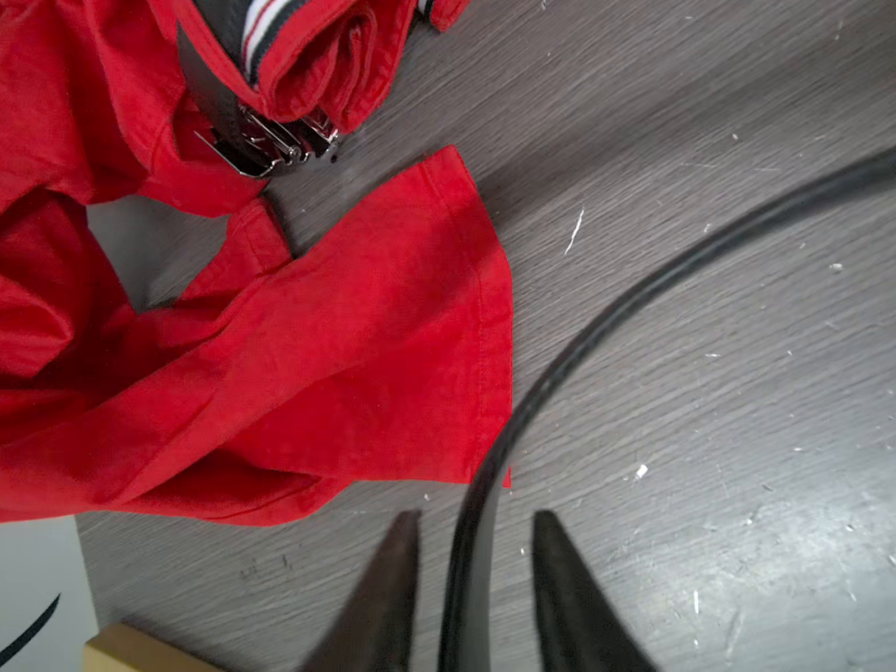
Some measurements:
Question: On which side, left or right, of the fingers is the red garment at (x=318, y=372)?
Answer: left

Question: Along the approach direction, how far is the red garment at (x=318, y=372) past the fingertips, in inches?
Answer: about 3.7in

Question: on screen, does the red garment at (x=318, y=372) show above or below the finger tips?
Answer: above

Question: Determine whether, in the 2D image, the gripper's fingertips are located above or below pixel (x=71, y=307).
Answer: below

